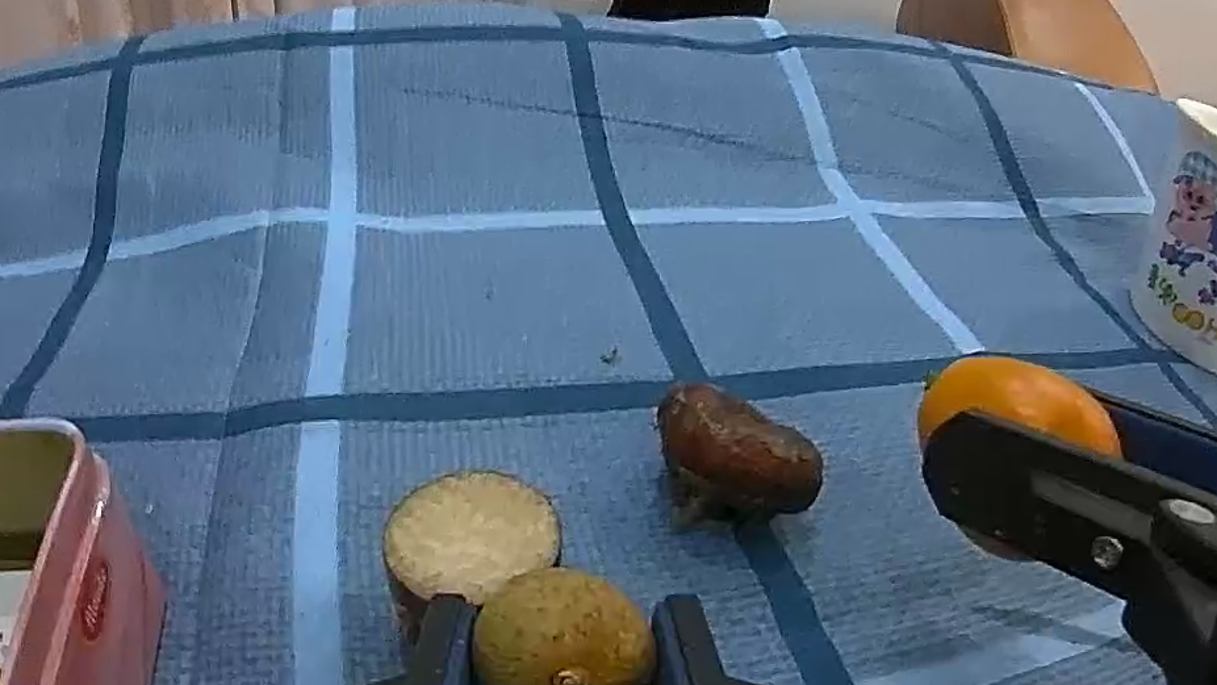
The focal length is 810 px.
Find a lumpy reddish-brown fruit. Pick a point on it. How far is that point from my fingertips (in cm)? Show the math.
Where the fingertips would meet: pixel (554, 622), depth ≈ 13.1 cm
Lumpy reddish-brown fruit: pixel (740, 456), depth ≈ 17.5 cm
Forward = object depth − fingertip depth = 17.5 − 13.1 = 4.4 cm
Right of the fingertips ≈ 4.1 cm
Down from the fingertips ≈ -2.5 cm
Distance = √(forward² + right² + down²) = √(4.4² + 4.1² + (-2.5)²) = 6.5 cm
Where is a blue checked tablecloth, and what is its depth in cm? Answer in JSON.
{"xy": [681, 243], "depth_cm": 29.3}
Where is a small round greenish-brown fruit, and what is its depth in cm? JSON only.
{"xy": [565, 654], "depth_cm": 10.3}
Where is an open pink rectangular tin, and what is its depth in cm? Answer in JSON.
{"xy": [96, 625], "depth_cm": 12.7}
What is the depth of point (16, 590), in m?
0.16
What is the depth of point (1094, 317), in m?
0.28
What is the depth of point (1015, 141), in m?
0.34
